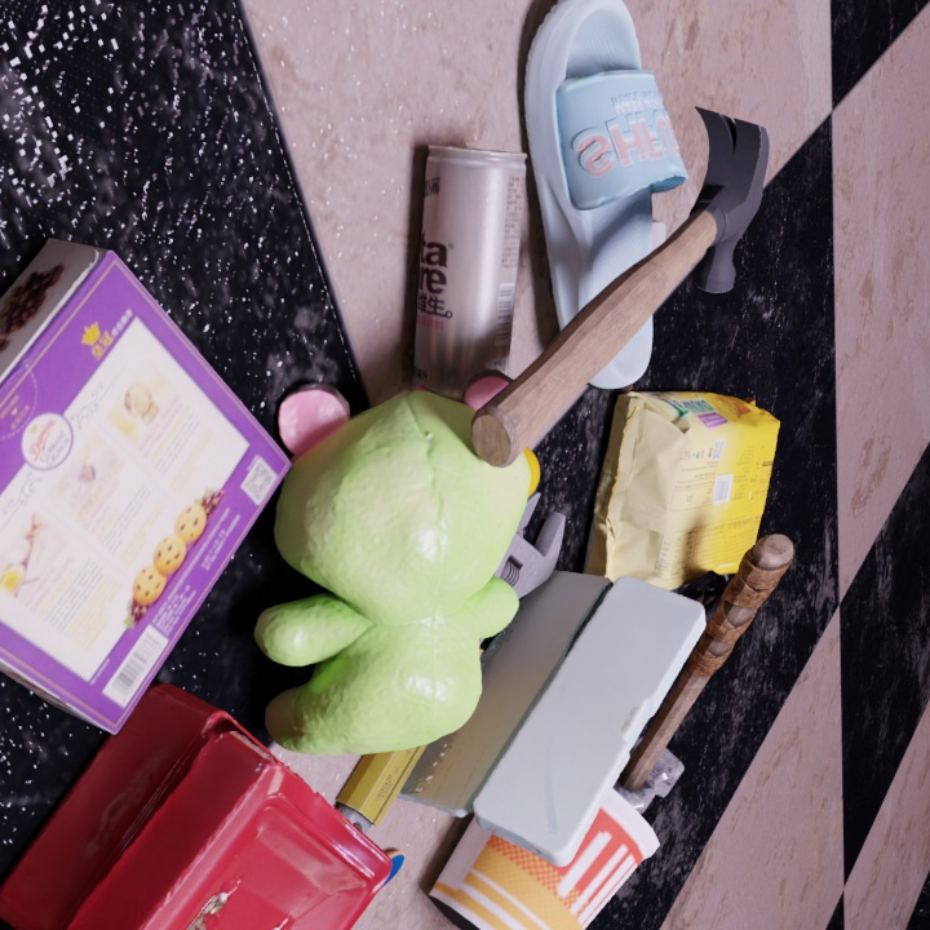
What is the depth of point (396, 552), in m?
0.549
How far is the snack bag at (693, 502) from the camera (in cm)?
95.5
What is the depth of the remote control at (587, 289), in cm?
82.0
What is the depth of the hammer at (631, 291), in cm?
66.1
